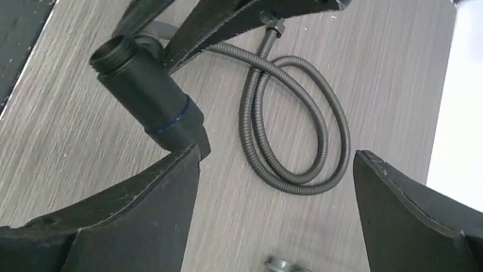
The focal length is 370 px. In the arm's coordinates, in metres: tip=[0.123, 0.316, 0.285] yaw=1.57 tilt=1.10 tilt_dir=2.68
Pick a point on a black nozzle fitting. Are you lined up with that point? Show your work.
Black nozzle fitting: pixel (132, 75)
Where the gripper would land if lowered vertically: (92, 140)
Error right in the picture ≈ -0.046 m (as if seen from straight overhead; perspective puts the point's pixel right of the landing spot)
Error up in the picture ≈ 0.032 m
Picture right, in the arm's axes = (cos(yaw), sin(yaw)) = (cos(1.57), sin(1.57)) = (0.001, 1.000)
Picture up, in the arm's axes = (-sin(yaw), cos(yaw)) = (-1.000, 0.001)
Move = error right × picture right + error up × picture up = -0.046 × (0.001, 1.000) + 0.032 × (-1.000, 0.001) = (-0.032, -0.046) m
New position = tip + move = (0.123, 0.316) + (-0.032, -0.046) = (0.091, 0.270) m
Distance to move = √((-0.032)² + (-0.046)²) = 0.056 m
Lined up (within 0.02 m)? 0.056 ≥ 0.02, so no
